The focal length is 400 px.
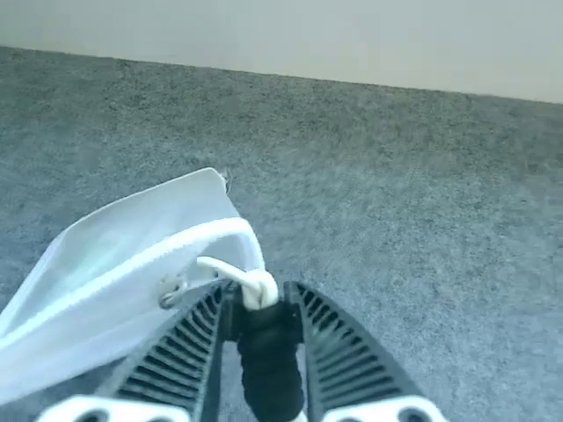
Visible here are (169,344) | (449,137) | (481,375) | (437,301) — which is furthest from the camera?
(449,137)

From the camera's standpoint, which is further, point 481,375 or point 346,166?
point 346,166

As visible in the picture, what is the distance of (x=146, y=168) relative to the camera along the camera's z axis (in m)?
0.332

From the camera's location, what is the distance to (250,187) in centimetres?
32.2

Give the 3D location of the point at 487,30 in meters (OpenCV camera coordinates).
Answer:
(0.171, -0.158, 0.347)

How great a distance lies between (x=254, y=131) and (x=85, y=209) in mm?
153

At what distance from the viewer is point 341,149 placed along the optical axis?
347 millimetres

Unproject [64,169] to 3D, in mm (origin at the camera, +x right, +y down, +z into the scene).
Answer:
(-188, -35, 330)

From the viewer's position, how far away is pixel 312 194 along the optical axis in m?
0.319

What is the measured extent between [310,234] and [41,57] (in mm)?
346

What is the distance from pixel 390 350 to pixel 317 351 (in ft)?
0.577

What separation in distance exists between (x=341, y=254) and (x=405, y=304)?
5.5 centimetres

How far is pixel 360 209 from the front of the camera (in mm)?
311

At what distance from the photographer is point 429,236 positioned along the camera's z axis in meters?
0.299

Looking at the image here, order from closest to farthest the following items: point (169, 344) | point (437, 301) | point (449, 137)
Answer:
point (169, 344)
point (437, 301)
point (449, 137)

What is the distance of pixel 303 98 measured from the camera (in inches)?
15.08

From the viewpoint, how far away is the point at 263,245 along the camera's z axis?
0.292 m

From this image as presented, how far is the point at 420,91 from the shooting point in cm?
39.0

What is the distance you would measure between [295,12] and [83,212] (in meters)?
0.251

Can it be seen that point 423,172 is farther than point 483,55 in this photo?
No

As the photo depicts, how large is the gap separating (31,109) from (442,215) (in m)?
0.377

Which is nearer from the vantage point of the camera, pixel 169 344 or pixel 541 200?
pixel 169 344

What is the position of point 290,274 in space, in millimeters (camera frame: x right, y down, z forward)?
(0, 44, 278)
